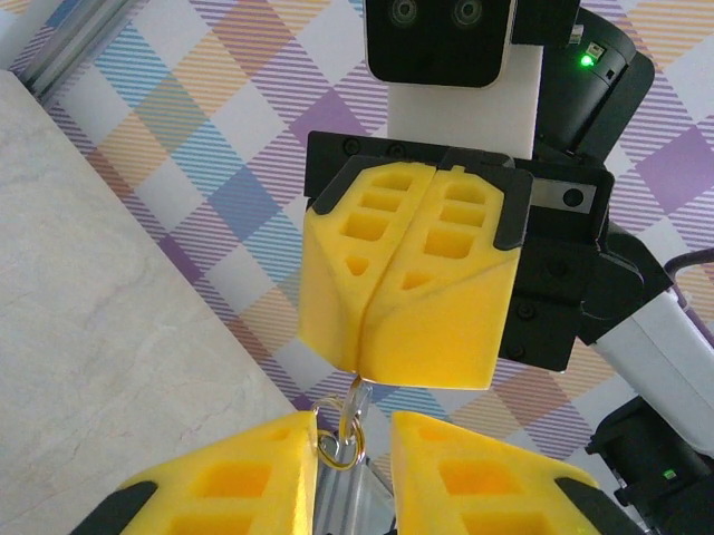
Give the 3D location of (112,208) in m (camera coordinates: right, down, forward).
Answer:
(-0.334, -0.084, 0.609)

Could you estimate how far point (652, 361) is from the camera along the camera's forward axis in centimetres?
27.4

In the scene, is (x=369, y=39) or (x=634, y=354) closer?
(x=369, y=39)

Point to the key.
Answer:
[357, 392]

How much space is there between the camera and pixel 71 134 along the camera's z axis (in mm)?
697

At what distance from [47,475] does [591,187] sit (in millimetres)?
416

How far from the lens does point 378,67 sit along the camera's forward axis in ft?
0.443

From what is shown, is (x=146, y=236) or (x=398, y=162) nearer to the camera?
(x=398, y=162)

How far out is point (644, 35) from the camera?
1.754 ft

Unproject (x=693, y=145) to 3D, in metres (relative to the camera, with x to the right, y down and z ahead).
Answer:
(0.442, -0.159, 0.558)

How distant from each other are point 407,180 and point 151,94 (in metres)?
0.686

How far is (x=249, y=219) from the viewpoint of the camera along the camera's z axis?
69.9 centimetres

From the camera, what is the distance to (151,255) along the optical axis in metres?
0.619

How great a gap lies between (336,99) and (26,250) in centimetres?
43.5

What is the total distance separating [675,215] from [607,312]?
18.73 inches

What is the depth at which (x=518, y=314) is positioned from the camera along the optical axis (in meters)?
0.146

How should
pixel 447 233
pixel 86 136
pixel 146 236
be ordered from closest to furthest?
pixel 447 233 < pixel 146 236 < pixel 86 136

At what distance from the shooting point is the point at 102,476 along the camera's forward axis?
37.2 centimetres
